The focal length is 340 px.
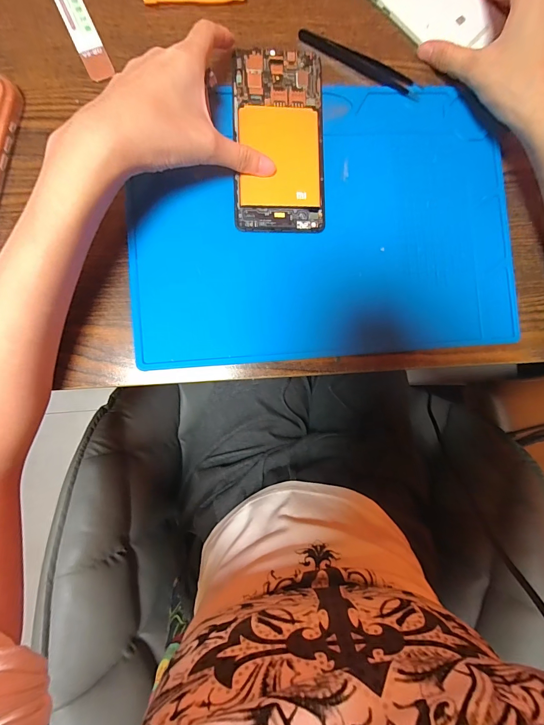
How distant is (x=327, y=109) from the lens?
0.940 feet

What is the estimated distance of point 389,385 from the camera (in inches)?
20.93

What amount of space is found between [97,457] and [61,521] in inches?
3.19

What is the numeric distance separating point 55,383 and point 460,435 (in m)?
0.586

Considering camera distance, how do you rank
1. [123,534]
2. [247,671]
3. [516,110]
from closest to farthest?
1. [247,671]
2. [516,110]
3. [123,534]

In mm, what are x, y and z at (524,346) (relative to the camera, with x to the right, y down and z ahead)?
(220, -14, 295)

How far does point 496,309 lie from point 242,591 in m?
0.347

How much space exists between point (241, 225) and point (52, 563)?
16.79 inches

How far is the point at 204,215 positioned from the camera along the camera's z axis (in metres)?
0.277

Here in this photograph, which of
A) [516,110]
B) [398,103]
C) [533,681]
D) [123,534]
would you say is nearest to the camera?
[533,681]

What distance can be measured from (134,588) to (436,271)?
0.516 metres

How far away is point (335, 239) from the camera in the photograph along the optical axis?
28.3 centimetres

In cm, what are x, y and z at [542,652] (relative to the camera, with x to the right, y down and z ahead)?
(33.8, 36.2, 42.3)

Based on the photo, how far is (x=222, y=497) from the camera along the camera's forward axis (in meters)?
0.461

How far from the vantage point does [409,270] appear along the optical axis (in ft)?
0.945

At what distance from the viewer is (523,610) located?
1.483 ft

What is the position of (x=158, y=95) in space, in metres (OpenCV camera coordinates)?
(-0.070, -0.165, 0.209)

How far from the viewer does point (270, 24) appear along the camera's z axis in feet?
0.955

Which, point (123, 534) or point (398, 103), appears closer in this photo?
point (398, 103)

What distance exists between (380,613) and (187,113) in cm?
37.6

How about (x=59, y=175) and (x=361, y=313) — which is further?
(x=361, y=313)

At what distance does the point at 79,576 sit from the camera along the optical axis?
1.298 feet

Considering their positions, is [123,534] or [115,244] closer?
[115,244]
